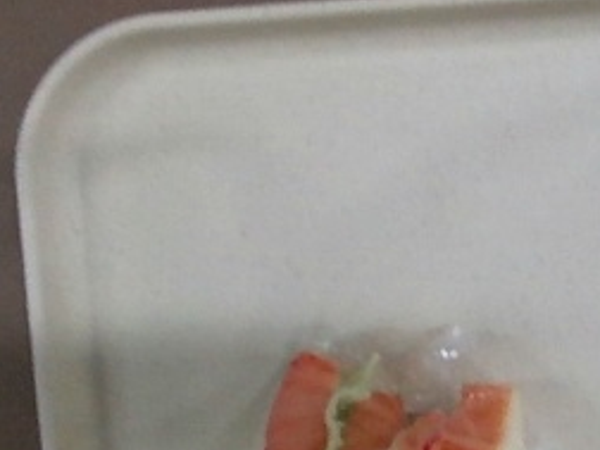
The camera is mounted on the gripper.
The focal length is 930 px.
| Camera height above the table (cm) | 21.5 |
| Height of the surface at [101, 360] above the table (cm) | 0.0 |
